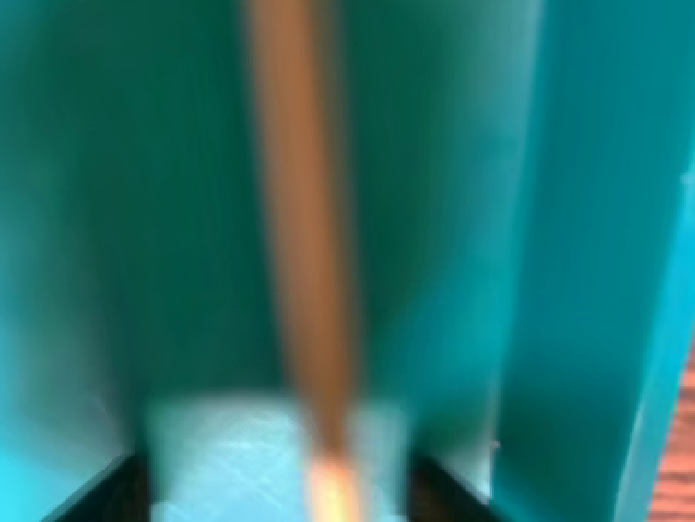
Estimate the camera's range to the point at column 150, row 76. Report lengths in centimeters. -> 7.1 centimeters.
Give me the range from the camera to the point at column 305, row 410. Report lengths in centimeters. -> 9.0 centimeters.
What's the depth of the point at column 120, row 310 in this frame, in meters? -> 0.081 meters.
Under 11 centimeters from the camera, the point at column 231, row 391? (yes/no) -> Yes.
